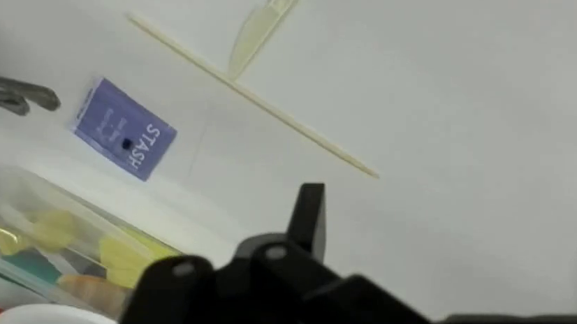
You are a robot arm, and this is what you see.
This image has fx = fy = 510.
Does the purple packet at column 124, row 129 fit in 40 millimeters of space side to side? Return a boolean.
false

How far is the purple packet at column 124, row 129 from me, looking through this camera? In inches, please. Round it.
approx. 17 inches

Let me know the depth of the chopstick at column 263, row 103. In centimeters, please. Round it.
approx. 39 centimeters

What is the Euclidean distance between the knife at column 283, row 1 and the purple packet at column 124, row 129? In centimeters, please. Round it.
approx. 18 centimeters

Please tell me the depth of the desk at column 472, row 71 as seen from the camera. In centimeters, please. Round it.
approx. 34 centimeters

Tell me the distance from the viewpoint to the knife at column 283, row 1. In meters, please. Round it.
approx. 0.35 meters

